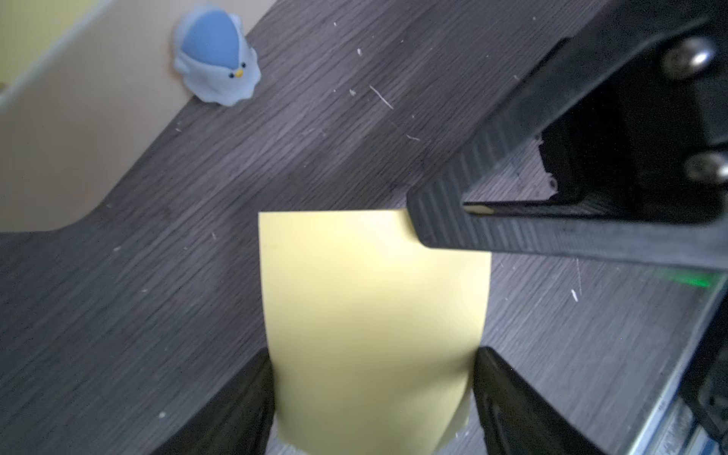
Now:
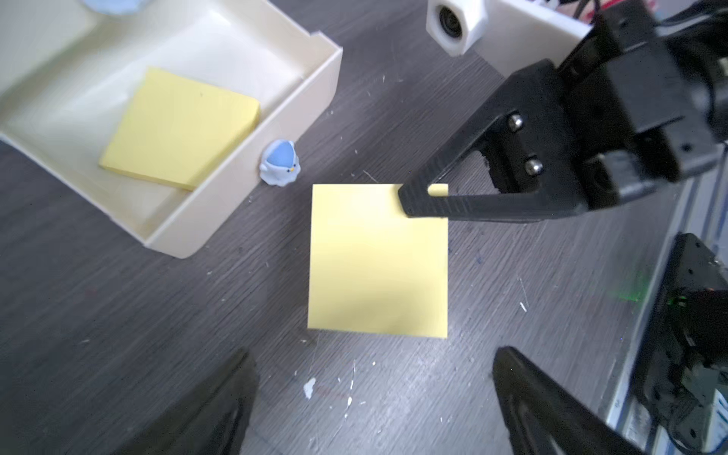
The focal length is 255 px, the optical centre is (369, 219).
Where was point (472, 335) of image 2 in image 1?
[506, 333]
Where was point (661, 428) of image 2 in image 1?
[701, 429]
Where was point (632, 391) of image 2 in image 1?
[679, 392]
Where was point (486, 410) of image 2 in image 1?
hidden
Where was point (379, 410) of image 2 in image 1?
hidden
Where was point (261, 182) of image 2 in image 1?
[192, 97]
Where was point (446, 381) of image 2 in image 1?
hidden
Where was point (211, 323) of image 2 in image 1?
[127, 326]
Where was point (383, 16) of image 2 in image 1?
out of view
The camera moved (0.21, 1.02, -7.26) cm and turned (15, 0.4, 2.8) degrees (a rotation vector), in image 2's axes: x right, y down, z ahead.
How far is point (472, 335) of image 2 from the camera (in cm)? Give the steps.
In image 1: (506, 333)
Lens distortion: small
Without the rotation = (506, 333) rotated by (-15, -0.4, -2.8) degrees = (535, 417)
Disparity in y = 417 - 335 = 82 px
Pixels from centre = 417 - 219 = 198 px
Depth = (focal length * move down - pixels from centre * move ahead) / disparity = (255 * 1.02 - 198 * (-7.26)) / 82 = (260.1 - (-1437.48)) / 82 = 1697.58 / 82 = 20.7 cm
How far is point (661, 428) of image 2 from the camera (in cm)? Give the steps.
In image 1: (701, 429)
Lens distortion: small, but non-square pixels can throw off triangulation
Depth ≈ 22.3 cm
